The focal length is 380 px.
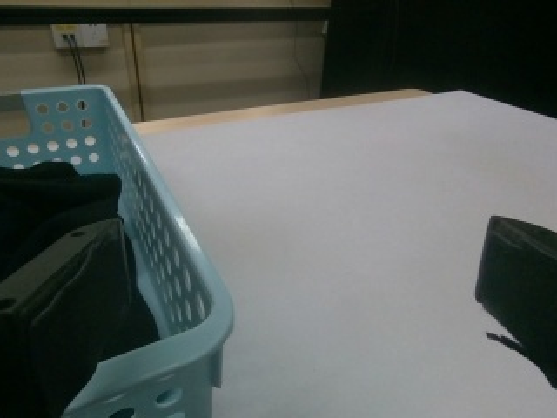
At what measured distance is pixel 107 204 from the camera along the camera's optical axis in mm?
238

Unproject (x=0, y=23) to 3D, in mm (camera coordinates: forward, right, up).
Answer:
(853, -650, 434)

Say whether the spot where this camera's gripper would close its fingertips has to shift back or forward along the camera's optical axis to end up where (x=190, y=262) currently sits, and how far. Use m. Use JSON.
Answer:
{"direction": "forward", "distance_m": 0.021}

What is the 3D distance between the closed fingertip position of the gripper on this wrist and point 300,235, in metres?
0.179

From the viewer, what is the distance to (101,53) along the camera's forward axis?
1.338 meters

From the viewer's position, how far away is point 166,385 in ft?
0.356

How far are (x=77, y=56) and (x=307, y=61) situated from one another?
1.053 metres

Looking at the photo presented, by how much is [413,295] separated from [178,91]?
153.2 centimetres

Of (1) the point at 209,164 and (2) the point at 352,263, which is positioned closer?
(2) the point at 352,263

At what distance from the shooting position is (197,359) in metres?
0.099

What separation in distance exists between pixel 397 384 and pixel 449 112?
507mm

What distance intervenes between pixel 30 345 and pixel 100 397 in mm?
38

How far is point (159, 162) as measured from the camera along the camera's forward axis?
0.385 meters

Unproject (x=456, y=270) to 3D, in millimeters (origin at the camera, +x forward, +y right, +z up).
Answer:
(268, 125, -43)

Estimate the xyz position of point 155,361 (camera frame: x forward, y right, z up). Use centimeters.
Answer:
(9.6, -3.2, -3.9)

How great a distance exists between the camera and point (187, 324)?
0.159 m

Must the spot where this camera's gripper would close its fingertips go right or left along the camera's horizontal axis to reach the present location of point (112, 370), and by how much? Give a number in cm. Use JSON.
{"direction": "left", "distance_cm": 4.7}

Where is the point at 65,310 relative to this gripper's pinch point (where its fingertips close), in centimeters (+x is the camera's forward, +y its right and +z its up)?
(-4.6, -4.4, -1.1)

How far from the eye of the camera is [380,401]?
7.13 inches

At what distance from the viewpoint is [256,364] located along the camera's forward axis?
0.194 metres

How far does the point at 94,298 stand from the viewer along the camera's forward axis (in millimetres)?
78

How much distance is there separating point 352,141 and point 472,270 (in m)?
0.235

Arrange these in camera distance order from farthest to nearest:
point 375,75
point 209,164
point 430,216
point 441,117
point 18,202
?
point 375,75
point 441,117
point 209,164
point 430,216
point 18,202

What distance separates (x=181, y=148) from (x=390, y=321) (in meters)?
0.293

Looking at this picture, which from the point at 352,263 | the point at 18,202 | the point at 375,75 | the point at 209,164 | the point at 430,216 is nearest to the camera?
the point at 18,202

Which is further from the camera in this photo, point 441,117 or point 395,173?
point 441,117
